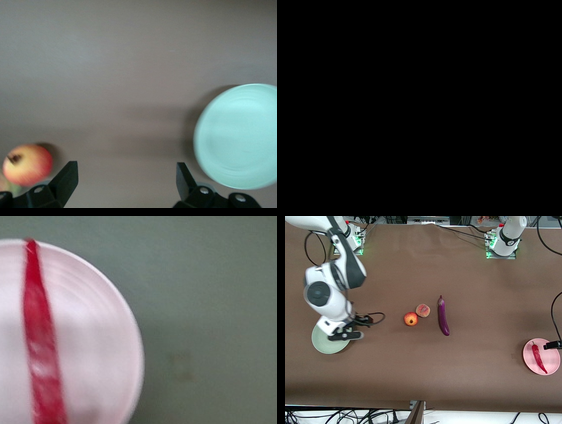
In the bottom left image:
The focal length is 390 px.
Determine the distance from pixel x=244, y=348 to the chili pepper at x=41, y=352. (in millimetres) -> 187
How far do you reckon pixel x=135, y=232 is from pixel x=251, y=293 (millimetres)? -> 121
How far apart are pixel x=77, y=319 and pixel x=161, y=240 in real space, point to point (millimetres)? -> 101
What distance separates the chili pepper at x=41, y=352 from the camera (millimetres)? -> 323
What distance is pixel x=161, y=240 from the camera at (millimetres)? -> 345
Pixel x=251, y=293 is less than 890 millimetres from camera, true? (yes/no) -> yes
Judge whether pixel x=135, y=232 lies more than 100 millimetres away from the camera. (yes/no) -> yes
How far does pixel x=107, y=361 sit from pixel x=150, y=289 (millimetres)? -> 74
